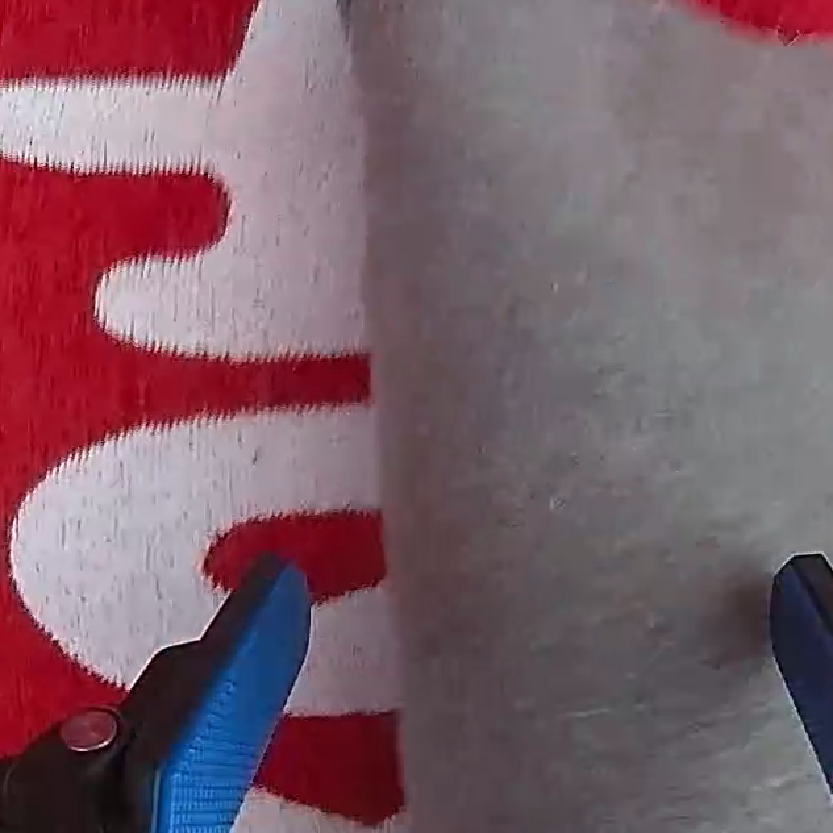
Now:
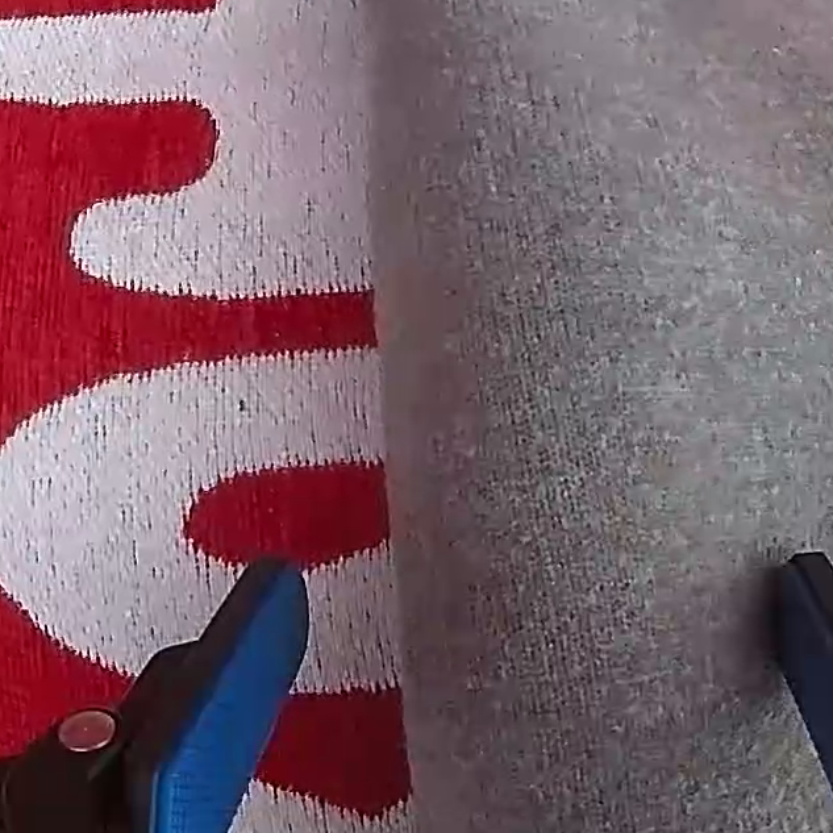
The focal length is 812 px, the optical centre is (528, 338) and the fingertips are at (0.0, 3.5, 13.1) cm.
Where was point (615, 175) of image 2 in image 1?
[590, 238]
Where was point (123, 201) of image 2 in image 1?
[143, 264]
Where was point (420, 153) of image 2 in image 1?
[411, 219]
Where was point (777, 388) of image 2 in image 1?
[737, 438]
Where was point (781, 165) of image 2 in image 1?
[744, 227]
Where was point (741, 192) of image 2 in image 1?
[706, 254]
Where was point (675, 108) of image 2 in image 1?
[646, 174]
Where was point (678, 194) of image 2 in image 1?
[648, 255]
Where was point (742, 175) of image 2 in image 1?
[708, 238]
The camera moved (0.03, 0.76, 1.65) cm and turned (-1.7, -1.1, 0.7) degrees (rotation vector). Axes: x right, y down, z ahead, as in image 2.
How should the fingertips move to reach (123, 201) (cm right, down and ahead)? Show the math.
Same point in image 1: (143, 264)
Lens distortion: too large to triangulate
Depth ≈ 14.3 cm
Right of the camera ≈ -7.9 cm
Down from the camera ≈ -2.7 cm
Offset = (right, down, depth) - fingertips = (-7.9, -2.7, 14.3) - (0.0, 3.5, 13.1) = (-7.9, -6.2, 1.2) cm
Is that point where the fingertips would close? no
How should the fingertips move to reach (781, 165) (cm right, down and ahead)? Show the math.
Same point in image 1: (744, 227)
Lens distortion: too large to triangulate
Depth ≈ 13.2 cm
Right of the camera ≈ 4.3 cm
Down from the camera ≈ -3.0 cm
Offset = (right, down, depth) - fingertips = (4.3, -3.0, 13.2) - (0.0, 3.5, 13.1) = (4.3, -6.5, 0.1) cm
Is that point where the fingertips would close? no
